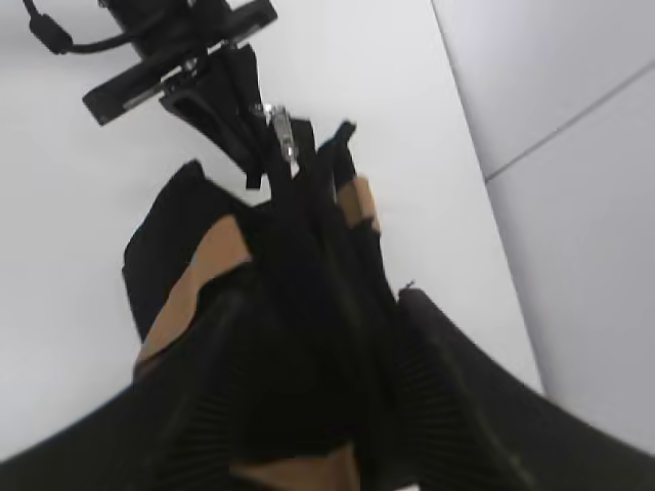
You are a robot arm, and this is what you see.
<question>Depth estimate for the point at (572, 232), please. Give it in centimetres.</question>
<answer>approx. 52.3 centimeters</answer>
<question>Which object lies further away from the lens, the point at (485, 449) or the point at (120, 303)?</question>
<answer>the point at (120, 303)</answer>
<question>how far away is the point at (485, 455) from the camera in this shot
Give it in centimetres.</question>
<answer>approx. 6.2 centimeters</answer>
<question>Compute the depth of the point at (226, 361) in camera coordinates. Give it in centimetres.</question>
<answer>approx. 9.3 centimeters</answer>
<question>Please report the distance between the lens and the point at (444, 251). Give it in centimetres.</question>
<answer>approx. 53.9 centimeters</answer>
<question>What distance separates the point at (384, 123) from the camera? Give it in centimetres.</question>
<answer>approx. 56.8 centimeters</answer>
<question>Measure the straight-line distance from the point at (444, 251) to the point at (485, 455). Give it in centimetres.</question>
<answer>approx. 48.7 centimeters</answer>
